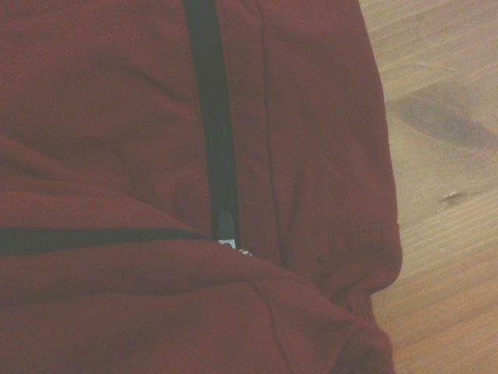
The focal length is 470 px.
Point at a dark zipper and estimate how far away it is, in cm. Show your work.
Pixel: (201, 15)
Edge pixels: (203, 125), (230, 122)
Size in the image = √((230 - 203)² + (125 - 122)²) = 27 px
Physical size ≈ 1.1 cm
Depth = focal length × physical size / size in the image = 470 × 1.1 / 27 = 19.1 cm
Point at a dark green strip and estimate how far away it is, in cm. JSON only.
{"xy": [28, 241], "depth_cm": 16.6}
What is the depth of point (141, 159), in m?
0.178
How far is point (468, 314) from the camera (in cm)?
18.9
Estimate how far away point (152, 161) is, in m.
0.178
